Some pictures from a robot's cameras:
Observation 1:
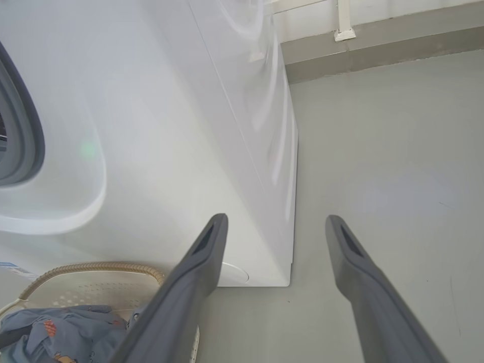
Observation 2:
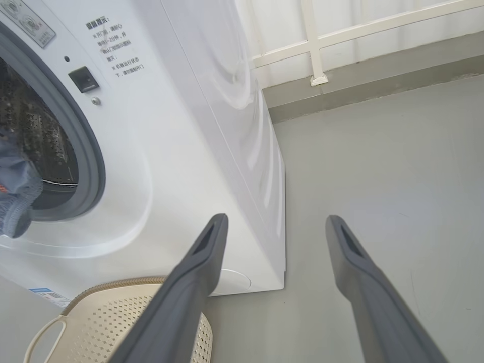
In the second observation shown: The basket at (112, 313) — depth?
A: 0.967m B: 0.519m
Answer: B
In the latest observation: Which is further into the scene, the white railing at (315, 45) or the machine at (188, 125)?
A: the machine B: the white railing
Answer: B
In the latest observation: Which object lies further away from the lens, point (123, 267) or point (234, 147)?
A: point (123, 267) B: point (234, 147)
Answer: A
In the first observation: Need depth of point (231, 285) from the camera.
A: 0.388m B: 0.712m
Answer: A
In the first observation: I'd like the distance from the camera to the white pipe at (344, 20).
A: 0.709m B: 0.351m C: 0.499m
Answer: A
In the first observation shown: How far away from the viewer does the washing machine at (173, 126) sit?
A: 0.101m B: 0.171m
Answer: B
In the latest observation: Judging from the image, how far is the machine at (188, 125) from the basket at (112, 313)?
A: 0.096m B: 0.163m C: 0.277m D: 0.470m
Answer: D
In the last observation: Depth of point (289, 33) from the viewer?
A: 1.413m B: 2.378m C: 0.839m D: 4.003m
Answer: C
